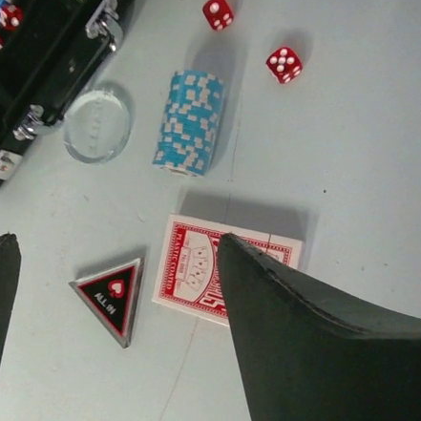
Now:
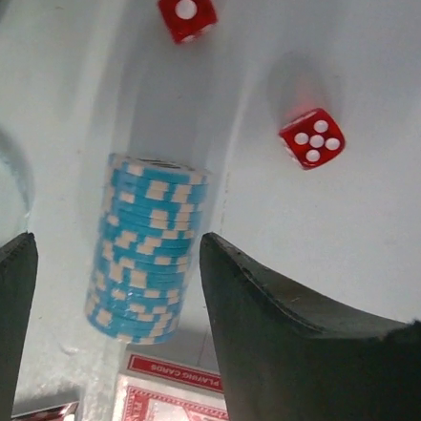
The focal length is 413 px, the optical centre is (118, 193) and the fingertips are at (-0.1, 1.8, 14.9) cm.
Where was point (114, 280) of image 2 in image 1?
[166, 132]
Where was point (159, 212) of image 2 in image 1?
[191, 91]
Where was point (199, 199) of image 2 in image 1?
[214, 88]
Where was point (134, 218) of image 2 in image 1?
[178, 95]
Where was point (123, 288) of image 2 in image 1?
[170, 135]
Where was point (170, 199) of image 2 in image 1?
[196, 85]
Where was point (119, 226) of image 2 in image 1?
[171, 103]
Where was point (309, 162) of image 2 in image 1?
[283, 78]
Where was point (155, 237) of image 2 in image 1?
[188, 104]
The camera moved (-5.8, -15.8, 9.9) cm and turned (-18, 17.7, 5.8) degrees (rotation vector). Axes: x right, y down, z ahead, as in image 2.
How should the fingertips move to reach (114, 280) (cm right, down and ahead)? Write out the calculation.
Same point in image 1: (166, 132)
Lens distortion: small
Without the rotation = (166, 132) rotated by (18, -17.7, -5.8) degrees = (20, -13)
Disparity in y = -13 - 280 = -293 px
Pixels from centre = -13 - 193 = -206 px
Depth = (focal length × move down - pixels from centre × move ahead) / disparity = (413 × (-15.8) - (-206) × 9.9) / (-293) = (-6525.4 - (-2039.4)) / (-293) = -4486 / (-293) = 15.3 cm
Right of the camera = (x - centre x) × depth / focal length = (114 - 118) × 15.3 / 413 = -0.1 cm
Down from the camera = (y - centre y) × depth / focal length = (280 - 193) × 15.3 / 413 = 3.2 cm
Offset = (right, down, depth) - fingertips = (-0.1, 3.2, 15.3) - (-0.1, 1.8, 14.9) = (0.0, 1.4, 0.4) cm
Between the fingers? maybe
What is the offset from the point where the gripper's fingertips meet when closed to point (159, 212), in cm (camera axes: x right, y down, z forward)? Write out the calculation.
Same point in image 1: (191, 91)
Lens distortion: small
Without the rotation = (191, 91) rotated by (18, -17.7, -5.8) degrees = (43, -65)
Disparity in y = -65 - 212 = -277 px
Pixels from centre = -65 - 193 = -258 px
Depth = (focal length × move down - pixels from centre × move ahead) / disparity = (413 × (-15.8) - (-258) × 9.9) / (-277) = (-6525.4 - (-2554.2)) / (-277) = -3971.2 / (-277) = 14.3 cm
Right of the camera = (x - centre x) × depth / focal length = (159 - 118) × 14.3 / 413 = 1.4 cm
Down from the camera = (y - centre y) × depth / focal length = (212 - 193) × 14.3 / 413 = 0.7 cm
Offset = (right, down, depth) - fingertips = (1.4, 0.7, 14.3) - (-0.1, 1.8, 14.9) = (1.5, -1.1, -0.6) cm
Between the fingers? maybe
